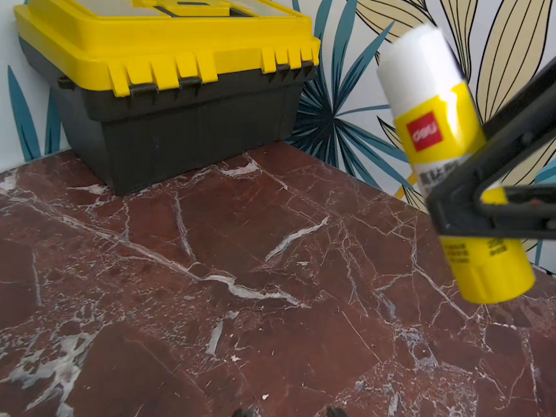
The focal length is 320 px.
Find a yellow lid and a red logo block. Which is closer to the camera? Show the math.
Yellow lid: at (120, 36), depth ~ 29.8 cm
Red logo block: at (423, 129), depth ~ 10.9 cm
Compare the depths: 10.9 < 29.8
Closer: red logo block
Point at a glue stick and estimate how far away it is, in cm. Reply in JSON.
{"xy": [423, 83], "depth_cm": 10.6}
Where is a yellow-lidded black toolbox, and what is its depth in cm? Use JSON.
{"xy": [174, 71], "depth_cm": 33.8}
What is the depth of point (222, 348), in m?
0.29
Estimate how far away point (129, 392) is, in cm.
25.1
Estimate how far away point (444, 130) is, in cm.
10.7
